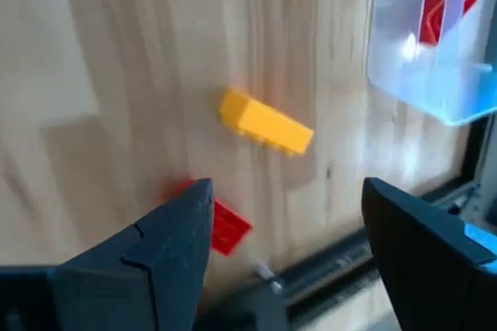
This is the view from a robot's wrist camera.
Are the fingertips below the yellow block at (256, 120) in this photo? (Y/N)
Y.
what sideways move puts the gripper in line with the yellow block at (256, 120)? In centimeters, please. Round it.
left 1
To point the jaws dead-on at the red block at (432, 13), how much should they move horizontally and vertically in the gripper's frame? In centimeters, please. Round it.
right 15, then up 4
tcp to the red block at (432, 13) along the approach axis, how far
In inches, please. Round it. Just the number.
10
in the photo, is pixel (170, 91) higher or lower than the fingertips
Higher.
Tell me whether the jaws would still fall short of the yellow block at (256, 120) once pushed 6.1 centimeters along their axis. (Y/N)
Y.
